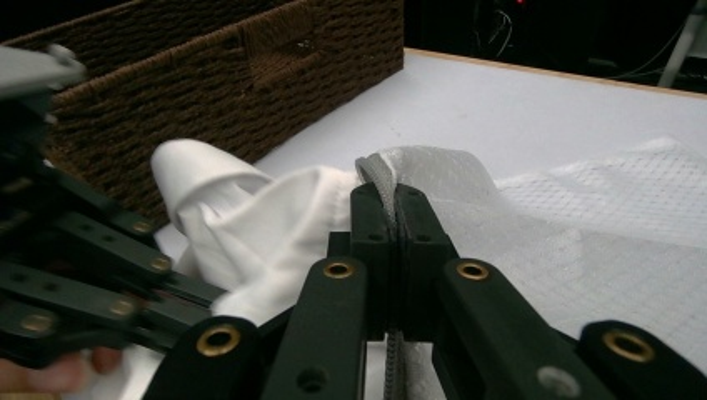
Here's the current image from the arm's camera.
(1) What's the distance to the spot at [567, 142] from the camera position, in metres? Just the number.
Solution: 0.309
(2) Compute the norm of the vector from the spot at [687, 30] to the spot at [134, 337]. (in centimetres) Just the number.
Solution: 167.9
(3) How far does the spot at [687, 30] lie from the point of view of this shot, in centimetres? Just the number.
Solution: 117.6
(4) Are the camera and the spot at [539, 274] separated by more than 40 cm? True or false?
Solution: false
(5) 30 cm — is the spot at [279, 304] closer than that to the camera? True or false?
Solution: true
